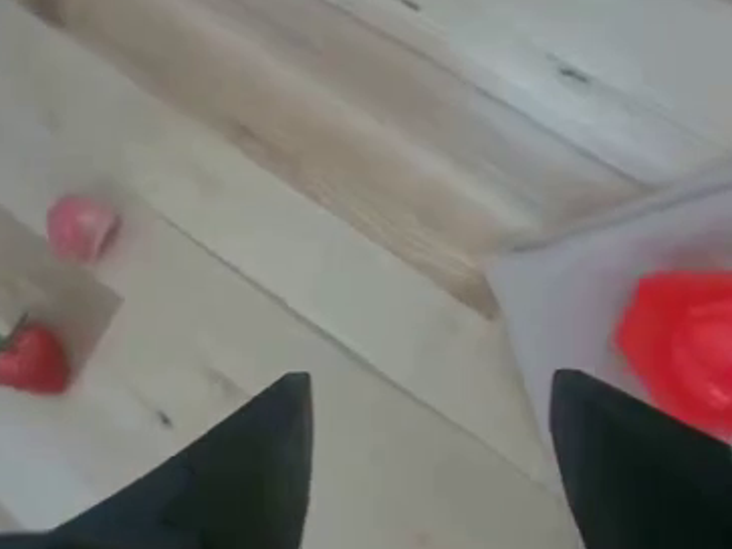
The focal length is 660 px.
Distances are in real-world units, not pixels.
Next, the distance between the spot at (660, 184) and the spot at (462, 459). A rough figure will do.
0.14 metres
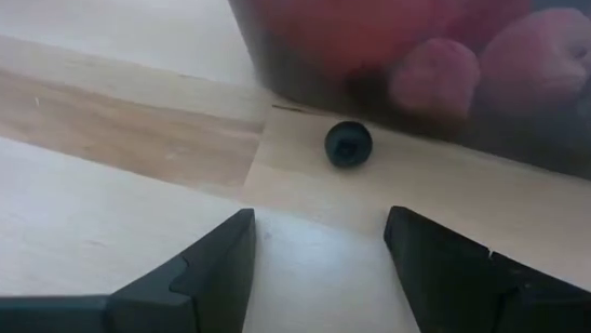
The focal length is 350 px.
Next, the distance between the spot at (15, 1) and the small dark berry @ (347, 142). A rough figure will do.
0.15 metres
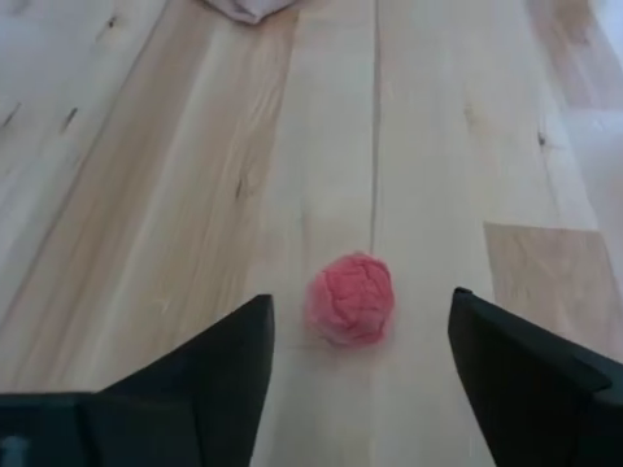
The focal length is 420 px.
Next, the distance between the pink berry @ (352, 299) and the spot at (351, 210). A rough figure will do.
0.05 metres
